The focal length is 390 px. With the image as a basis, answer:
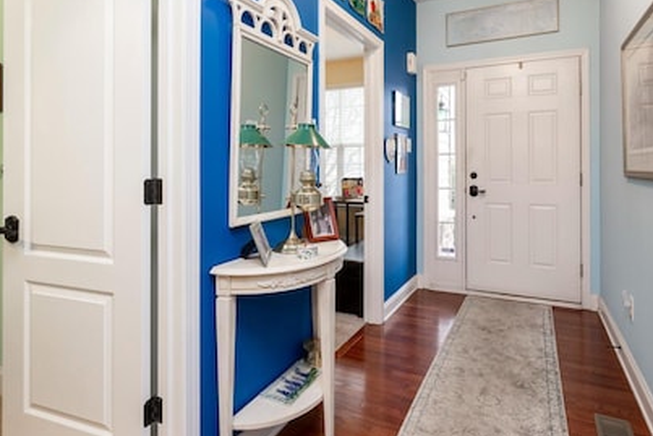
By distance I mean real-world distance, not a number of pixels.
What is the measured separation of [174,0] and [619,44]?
2.59 meters

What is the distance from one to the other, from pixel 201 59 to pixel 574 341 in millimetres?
2894

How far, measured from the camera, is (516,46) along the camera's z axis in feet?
10.6

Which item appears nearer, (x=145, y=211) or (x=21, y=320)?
(x=145, y=211)

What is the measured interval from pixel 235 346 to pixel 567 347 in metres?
2.20

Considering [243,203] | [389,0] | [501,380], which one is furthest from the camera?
[389,0]

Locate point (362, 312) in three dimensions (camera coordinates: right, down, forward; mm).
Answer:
(300, 721, 3229)

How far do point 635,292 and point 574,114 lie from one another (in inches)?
65.8

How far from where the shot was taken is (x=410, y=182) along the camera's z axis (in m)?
3.65

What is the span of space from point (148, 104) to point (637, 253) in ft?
8.17

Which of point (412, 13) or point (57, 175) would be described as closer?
point (57, 175)

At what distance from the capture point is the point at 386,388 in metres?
2.24

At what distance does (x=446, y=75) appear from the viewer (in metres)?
3.53

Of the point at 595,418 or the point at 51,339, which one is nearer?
the point at 51,339

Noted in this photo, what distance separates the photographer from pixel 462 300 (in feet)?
11.6

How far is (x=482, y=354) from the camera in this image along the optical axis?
2565mm

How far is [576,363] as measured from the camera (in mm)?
2410

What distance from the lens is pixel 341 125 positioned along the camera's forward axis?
5.29 m

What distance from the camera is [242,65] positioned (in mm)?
1537

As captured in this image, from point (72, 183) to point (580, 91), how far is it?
3.57 metres

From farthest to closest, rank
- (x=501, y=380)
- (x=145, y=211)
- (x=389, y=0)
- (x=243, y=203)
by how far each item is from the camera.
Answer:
(x=389, y=0), (x=501, y=380), (x=243, y=203), (x=145, y=211)

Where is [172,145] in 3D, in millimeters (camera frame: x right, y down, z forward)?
(-513, -256, 1328)

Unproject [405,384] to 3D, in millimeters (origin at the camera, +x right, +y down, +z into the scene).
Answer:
(448, 894, 2260)
